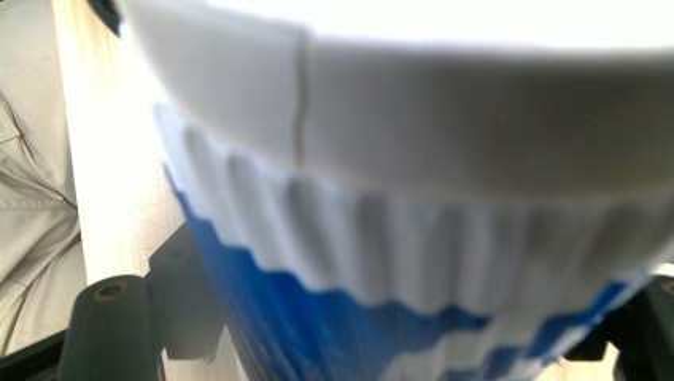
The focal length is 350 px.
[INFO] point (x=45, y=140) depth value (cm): 27
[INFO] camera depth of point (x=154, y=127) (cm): 20
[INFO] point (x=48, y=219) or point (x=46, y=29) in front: point (x=46, y=29)
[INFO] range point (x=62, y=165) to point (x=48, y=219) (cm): 5
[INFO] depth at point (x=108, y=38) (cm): 20
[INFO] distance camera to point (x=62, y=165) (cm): 28
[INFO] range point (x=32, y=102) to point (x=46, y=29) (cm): 5
